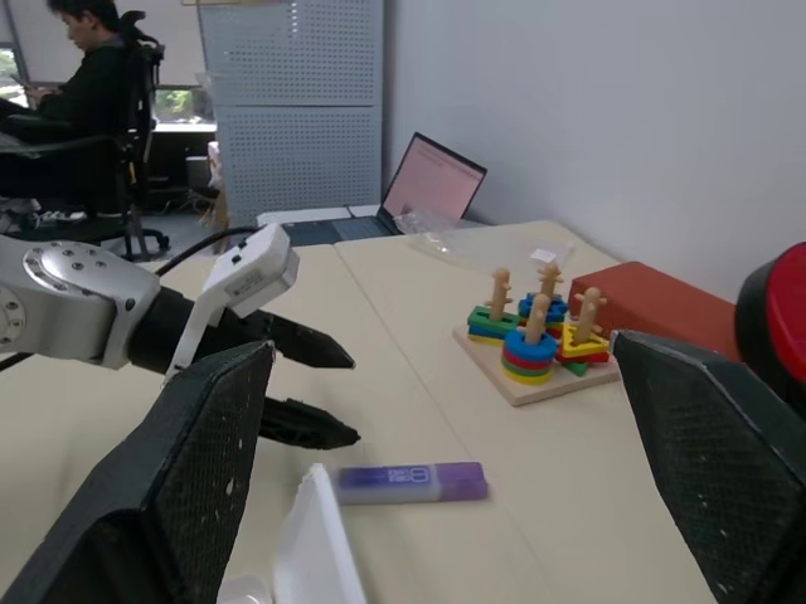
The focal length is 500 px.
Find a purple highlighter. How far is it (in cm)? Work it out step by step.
Pixel: (443, 481)
Edge pixels: (409, 466), (411, 502)
Apparent span = sqrt((411 - 409)**2 + (502 - 466)**2) = 36 px
Physical span ~ 2.5 cm
Depth = focal length * physical span / apparent span = 500 * 2.5 / 36 = 34.7 cm
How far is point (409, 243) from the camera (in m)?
0.776
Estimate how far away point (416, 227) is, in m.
0.788
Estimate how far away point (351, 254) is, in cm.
73.1
